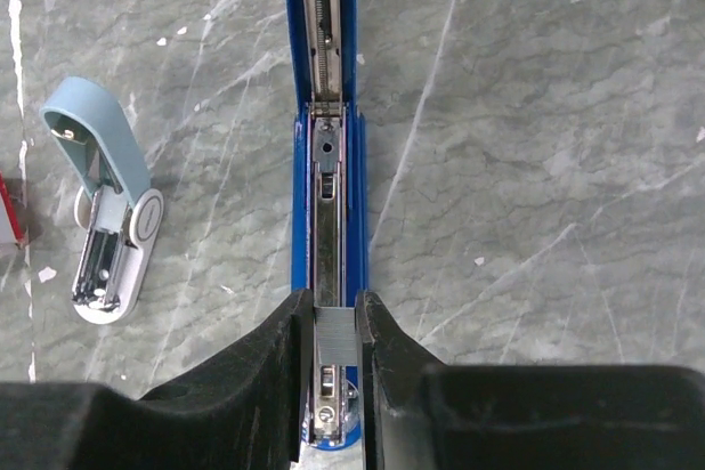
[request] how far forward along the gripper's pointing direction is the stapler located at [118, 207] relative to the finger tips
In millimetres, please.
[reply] about 66 mm
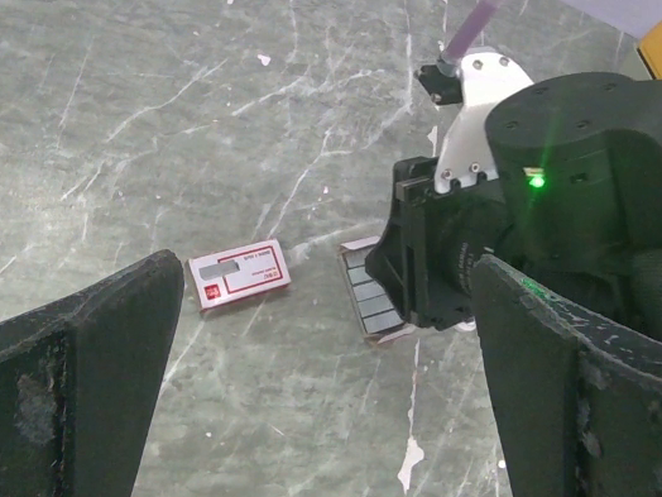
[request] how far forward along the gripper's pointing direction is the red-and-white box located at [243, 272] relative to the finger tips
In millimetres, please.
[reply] about 130 mm
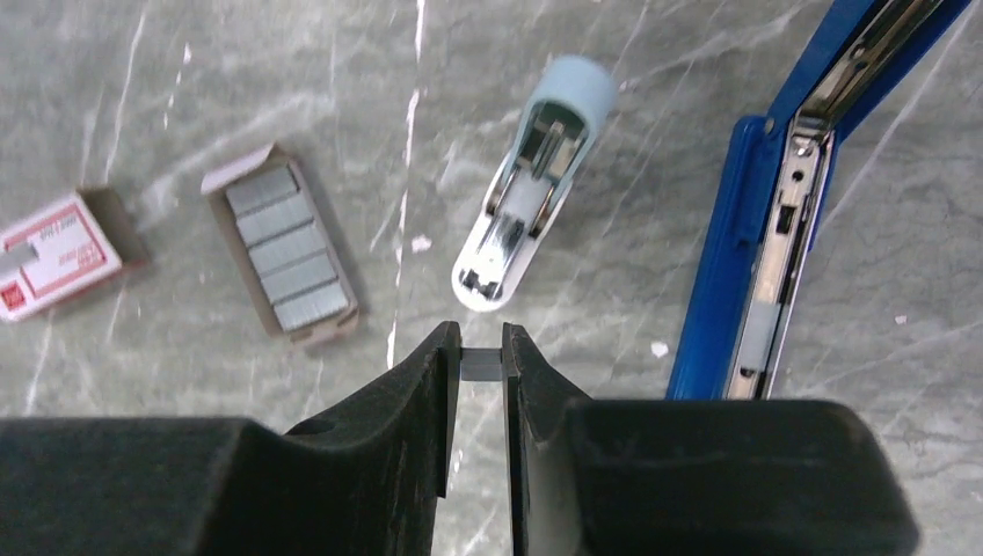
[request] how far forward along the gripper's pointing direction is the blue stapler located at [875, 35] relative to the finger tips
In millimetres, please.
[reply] about 60 mm
